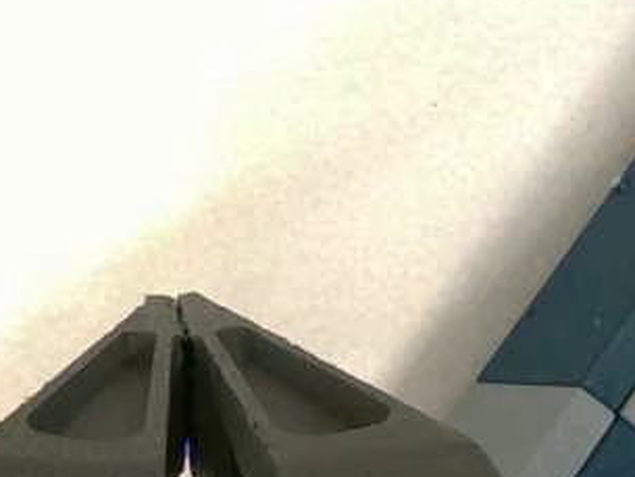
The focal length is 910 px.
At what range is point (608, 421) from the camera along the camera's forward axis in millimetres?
225

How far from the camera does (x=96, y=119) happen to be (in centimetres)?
30.6

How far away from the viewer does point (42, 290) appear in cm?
29.5

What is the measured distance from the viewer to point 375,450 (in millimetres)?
90

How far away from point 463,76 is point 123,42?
0.119m

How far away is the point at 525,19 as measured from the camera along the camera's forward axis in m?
0.334

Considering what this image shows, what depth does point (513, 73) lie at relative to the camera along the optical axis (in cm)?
33.0

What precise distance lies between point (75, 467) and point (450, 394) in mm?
239

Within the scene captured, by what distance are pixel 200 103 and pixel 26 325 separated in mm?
97

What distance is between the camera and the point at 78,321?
29.5cm

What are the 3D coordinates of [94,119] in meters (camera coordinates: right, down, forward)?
(-0.077, -0.041, 0.306)

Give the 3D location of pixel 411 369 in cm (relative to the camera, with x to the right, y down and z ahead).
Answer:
(2.8, 4.2, 31.0)

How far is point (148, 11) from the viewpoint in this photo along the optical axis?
1.031 feet

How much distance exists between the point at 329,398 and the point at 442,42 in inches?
9.67

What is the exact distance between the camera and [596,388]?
22.5cm

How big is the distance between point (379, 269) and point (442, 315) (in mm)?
25

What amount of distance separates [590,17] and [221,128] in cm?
13.5

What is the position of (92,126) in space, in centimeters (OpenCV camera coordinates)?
(-7.8, -3.9, 30.5)
